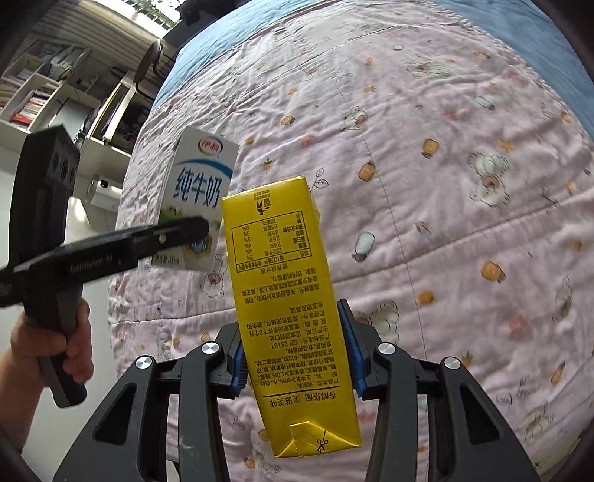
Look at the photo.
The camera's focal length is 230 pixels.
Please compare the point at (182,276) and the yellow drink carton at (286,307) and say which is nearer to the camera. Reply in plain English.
It looks like the yellow drink carton at (286,307) is nearer.
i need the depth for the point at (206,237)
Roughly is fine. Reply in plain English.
Roughly 166 mm from the viewpoint.
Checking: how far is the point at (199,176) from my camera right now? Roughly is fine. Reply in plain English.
Close to 157 mm.
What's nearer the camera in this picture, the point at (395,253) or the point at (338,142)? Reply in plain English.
The point at (395,253) is nearer.
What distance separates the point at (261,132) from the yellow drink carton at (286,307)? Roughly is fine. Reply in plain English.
Around 285 mm, point to point.
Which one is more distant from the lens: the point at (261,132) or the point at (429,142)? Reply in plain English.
Farther: the point at (261,132)
